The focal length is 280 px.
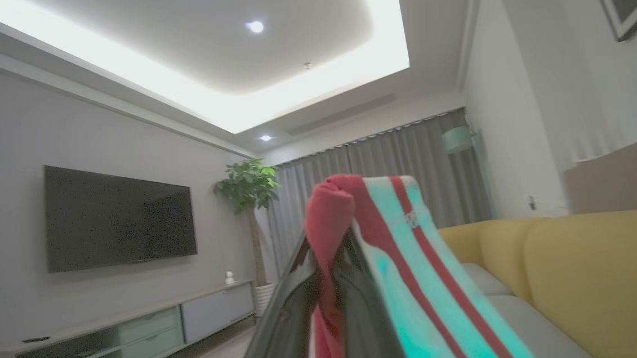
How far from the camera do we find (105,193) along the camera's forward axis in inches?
85.12

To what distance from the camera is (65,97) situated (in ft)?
7.24

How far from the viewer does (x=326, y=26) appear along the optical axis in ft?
8.30

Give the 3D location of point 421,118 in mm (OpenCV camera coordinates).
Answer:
(1317, -768, 3590)

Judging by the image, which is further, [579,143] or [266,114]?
[266,114]

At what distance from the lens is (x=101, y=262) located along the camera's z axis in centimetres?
195.3

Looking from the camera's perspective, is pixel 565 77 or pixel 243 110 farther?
pixel 243 110

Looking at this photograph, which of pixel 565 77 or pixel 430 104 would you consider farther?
pixel 430 104

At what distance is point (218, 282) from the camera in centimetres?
294.2

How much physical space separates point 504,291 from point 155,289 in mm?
2585

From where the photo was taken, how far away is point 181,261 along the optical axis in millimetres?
2632

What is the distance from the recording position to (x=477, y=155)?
3287 mm

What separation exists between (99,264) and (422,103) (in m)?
3.71

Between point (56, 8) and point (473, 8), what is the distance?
3.00m

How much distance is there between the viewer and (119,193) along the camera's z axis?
2.26m

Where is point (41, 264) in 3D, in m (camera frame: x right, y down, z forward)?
(-1.778, 0.542, 1.695)

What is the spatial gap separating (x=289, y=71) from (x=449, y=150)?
1.92 meters
